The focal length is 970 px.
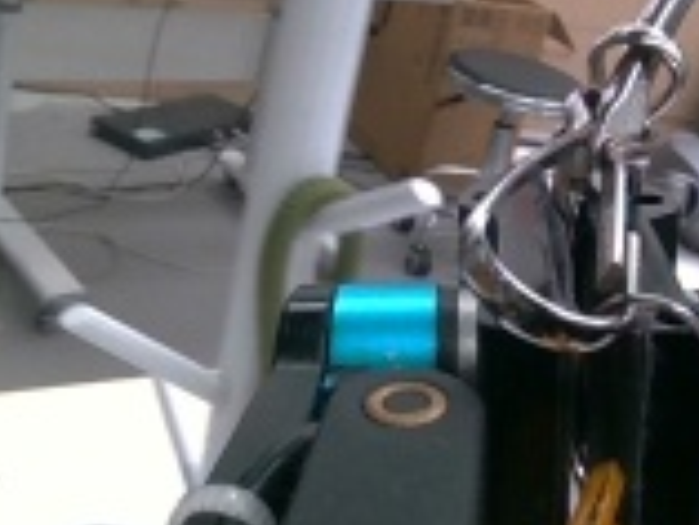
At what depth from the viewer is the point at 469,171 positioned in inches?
92.06

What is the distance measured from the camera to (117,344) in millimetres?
236

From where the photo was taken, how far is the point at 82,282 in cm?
179.8

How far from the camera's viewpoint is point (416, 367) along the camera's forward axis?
3.33 inches

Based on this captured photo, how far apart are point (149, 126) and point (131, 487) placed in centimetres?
205.1

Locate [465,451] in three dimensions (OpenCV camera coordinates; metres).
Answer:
(0.008, 0.013, 0.067)

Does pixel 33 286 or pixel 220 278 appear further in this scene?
pixel 220 278

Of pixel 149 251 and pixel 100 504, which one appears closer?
pixel 100 504

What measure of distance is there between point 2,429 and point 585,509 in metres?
0.424

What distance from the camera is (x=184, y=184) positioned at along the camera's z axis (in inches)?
88.87

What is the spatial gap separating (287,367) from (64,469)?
0.366 metres

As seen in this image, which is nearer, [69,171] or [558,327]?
[558,327]

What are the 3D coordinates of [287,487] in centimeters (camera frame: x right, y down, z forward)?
(-0.4, 1.7, 7.4)

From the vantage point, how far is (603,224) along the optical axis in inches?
3.59

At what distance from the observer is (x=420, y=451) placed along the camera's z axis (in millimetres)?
68

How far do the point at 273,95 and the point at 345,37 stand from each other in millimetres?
22

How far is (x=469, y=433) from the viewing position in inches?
2.72
